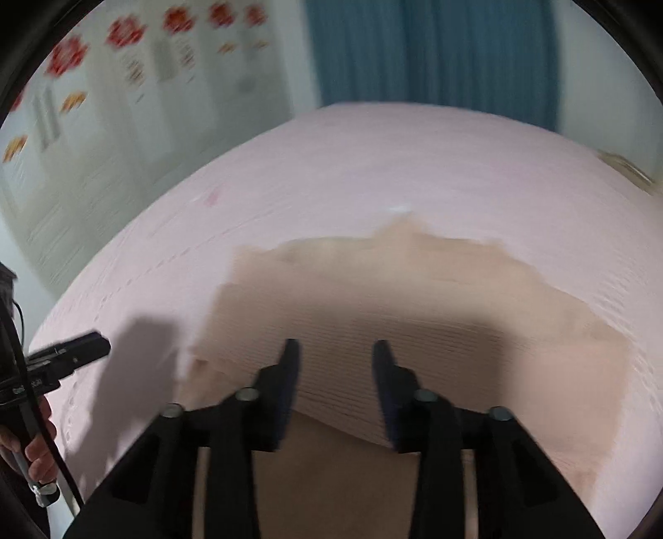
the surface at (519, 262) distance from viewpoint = 22.5 cm.
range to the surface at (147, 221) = 48.2 cm.
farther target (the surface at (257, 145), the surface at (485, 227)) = The surface at (257, 145).
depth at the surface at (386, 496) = 11.5 cm.
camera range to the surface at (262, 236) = 33.7 cm.
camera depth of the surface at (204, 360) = 20.1 cm.
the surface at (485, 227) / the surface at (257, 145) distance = 73.0 cm.
